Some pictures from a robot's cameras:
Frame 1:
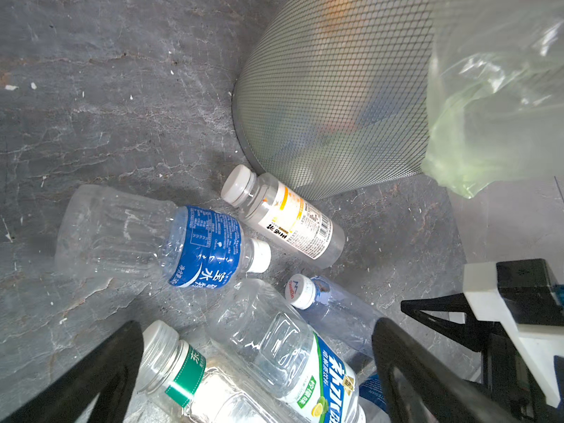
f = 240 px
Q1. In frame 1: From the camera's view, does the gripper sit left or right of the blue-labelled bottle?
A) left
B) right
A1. B

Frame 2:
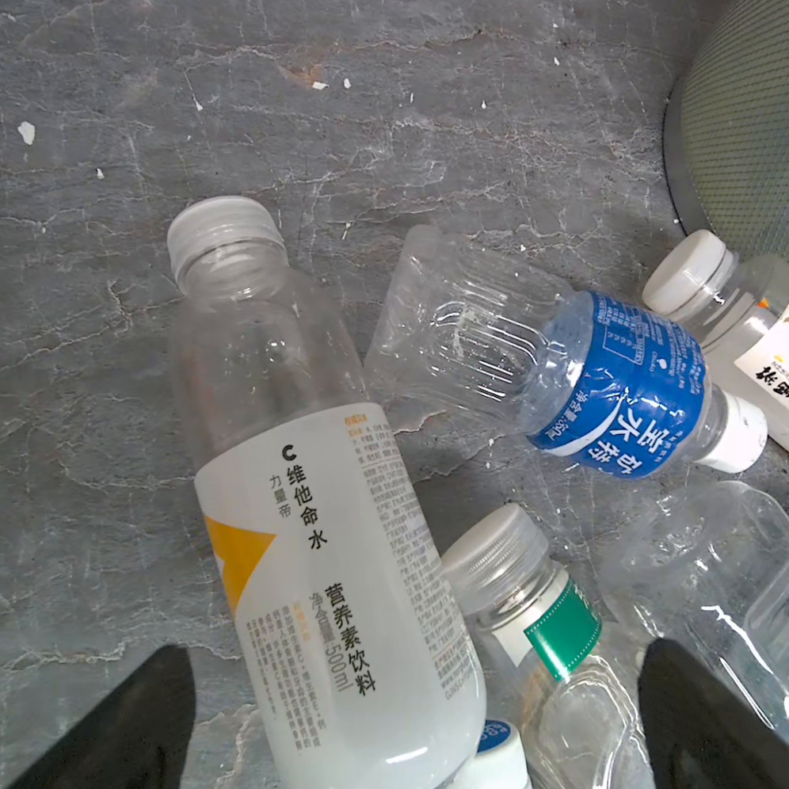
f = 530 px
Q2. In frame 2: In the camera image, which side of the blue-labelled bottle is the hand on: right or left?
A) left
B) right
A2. A

